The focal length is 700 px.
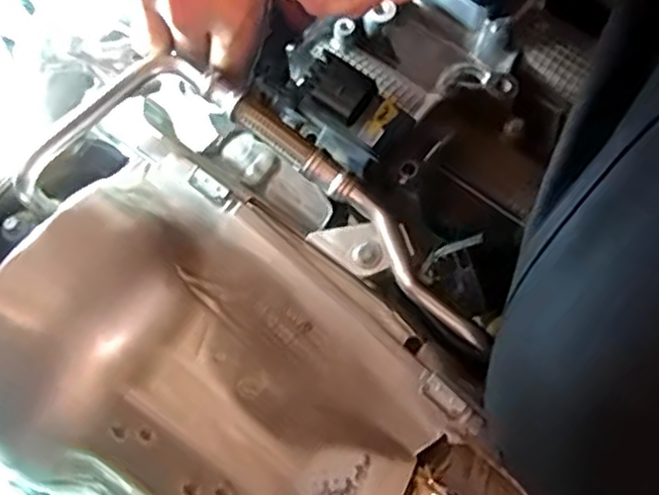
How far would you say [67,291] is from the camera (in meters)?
0.311

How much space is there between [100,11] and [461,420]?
343 mm

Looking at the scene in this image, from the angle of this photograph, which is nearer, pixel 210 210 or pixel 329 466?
pixel 329 466

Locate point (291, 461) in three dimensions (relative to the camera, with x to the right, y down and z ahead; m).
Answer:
(-0.016, 0.091, 0.294)

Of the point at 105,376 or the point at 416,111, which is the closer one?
the point at 105,376

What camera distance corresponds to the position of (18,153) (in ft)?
1.145

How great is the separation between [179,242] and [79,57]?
11.3 centimetres

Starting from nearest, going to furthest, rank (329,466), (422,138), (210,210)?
(329,466) < (210,210) < (422,138)

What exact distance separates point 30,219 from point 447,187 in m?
0.224

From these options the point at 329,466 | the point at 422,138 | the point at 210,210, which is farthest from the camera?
the point at 422,138

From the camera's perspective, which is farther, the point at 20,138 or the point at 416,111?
the point at 416,111

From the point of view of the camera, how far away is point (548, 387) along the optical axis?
26.3cm

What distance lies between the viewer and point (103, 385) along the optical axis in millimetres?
294

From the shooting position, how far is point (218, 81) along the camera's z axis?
0.335 meters

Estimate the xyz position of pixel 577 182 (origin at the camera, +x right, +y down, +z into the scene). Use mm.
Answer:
(95, -25, 270)

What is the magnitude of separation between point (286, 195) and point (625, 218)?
0.647 feet

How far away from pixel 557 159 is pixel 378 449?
0.142 meters

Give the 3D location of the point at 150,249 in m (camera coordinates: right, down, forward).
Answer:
(-0.082, 0.001, 0.322)

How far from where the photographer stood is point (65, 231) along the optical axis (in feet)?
1.029

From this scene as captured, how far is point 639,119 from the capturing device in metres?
0.257

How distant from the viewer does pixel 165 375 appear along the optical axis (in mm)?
306

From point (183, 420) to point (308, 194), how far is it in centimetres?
14.8

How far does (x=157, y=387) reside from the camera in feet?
1.002
